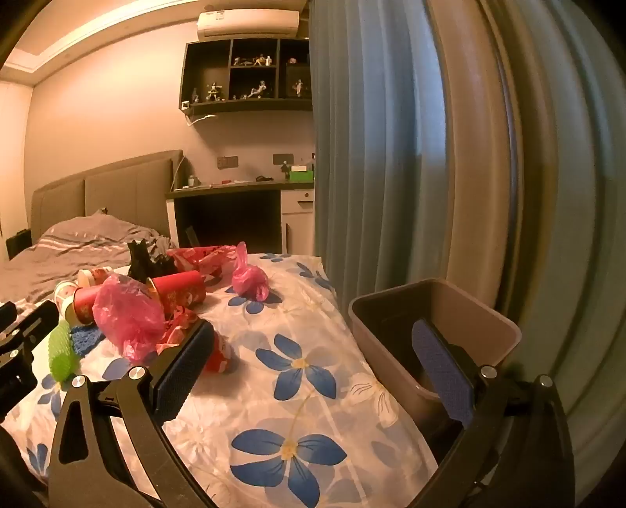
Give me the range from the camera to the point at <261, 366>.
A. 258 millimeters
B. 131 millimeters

A.

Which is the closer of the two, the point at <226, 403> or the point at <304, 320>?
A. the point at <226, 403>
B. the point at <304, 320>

A.

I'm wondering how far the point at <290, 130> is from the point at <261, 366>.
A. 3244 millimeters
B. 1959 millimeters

B.

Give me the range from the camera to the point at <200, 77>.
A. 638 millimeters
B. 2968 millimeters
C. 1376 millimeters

C.

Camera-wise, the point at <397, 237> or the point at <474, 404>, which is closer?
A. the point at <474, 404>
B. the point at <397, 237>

A.

